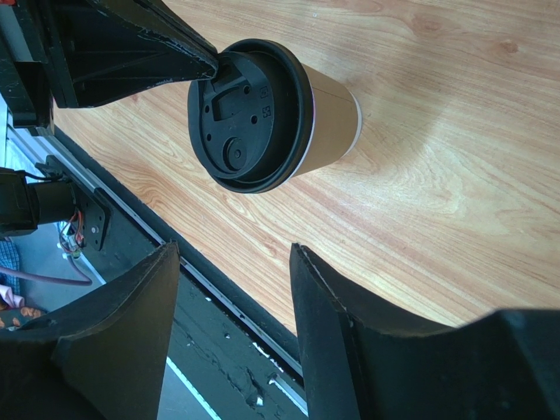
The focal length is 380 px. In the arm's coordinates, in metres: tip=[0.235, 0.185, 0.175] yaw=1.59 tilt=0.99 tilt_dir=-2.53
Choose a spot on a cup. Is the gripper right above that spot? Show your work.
Cup: at (264, 109)
Where the gripper would land: (382, 211)
Gap right in the picture ~ -0.025 m
Gap up in the picture ~ 0.063 m
Picture right, in the arm's axes = (cos(yaw), sin(yaw)) = (cos(1.59), sin(1.59)) = (-0.019, 1.000)
Picture up, in the arm's axes = (-sin(yaw), cos(yaw)) = (-1.000, -0.019)
Move = gap right * picture right + gap up * picture up = -0.025 * (-0.019, 1.000) + 0.063 * (-1.000, -0.019) = (-0.063, -0.026) m
Goal = tip + move = (0.235, 0.185) + (-0.063, -0.026) = (0.172, 0.159) m
Distance to move = sqrt((-0.063)**2 + (-0.026)**2) = 0.068 m
Lined up (within 0.02 m)? 0.068 >= 0.02, so no
